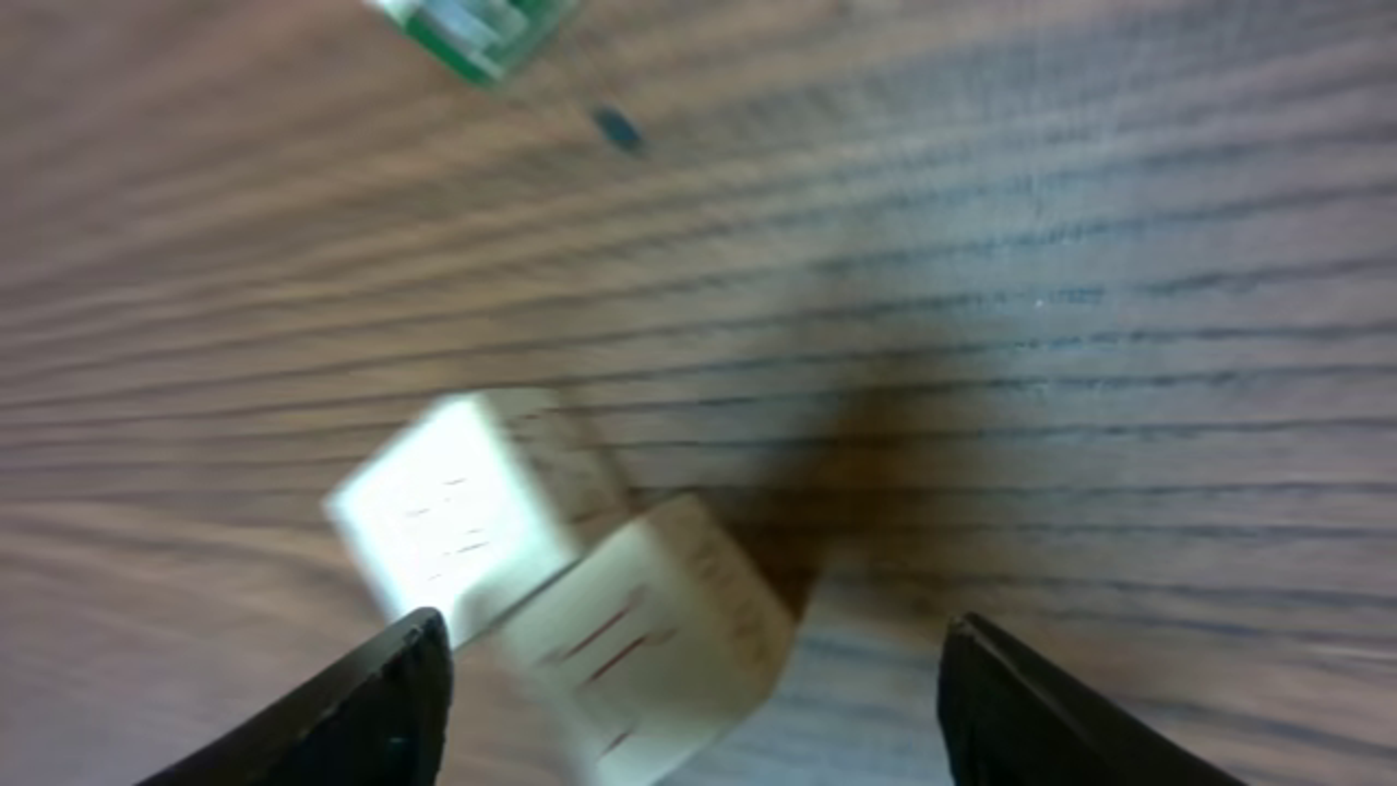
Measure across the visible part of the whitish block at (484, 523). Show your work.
Real size ≈ 3.2 cm
Opposite edges: (412, 425), (534, 590)
Size in pixels = √((534 - 412)² + (590 - 425)²) = 205 px
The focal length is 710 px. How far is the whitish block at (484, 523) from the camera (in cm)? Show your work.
Distance from the camera = focal length · real size / size in pixels = 710 · 3.2 / 205 = 11.1 cm
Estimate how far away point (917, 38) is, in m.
0.119
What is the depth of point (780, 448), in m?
0.125
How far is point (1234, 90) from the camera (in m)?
0.106
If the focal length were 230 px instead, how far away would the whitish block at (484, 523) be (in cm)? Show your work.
Distance from the camera = focal length · real size / size in pixels = 230 · 3.2 / 205 = 3.6 cm
